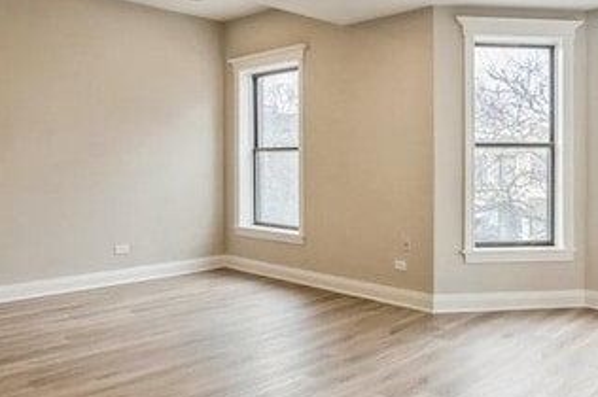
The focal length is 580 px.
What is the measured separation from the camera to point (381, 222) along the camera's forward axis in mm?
5523

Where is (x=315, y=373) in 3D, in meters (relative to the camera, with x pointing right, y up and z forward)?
(0.12, -1.08, 3.70)

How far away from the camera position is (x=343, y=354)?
4.02m

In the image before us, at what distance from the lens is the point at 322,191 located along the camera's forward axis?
6141mm

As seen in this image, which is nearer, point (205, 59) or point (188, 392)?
point (188, 392)

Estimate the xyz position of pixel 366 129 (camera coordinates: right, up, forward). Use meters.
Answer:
(0.67, 0.68, 5.63)

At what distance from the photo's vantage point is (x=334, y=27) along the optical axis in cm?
590

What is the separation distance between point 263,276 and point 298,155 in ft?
4.72

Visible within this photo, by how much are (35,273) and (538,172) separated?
15.9ft

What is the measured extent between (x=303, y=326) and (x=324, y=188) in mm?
1775

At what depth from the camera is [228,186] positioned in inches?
293

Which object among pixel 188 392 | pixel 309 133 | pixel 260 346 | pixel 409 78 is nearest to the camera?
pixel 188 392

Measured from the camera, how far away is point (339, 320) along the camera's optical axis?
4884mm

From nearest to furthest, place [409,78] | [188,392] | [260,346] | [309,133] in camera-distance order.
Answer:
[188,392], [260,346], [409,78], [309,133]

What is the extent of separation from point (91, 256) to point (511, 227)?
426cm

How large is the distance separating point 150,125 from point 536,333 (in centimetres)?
467

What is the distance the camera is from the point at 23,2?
595cm

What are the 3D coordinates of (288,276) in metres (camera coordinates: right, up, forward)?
(-0.07, -0.86, 6.60)

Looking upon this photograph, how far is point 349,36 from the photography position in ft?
18.9

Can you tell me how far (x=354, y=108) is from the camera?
5748 mm

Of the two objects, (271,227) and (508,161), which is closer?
(508,161)

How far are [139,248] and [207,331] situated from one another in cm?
236

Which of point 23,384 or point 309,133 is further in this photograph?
point 309,133
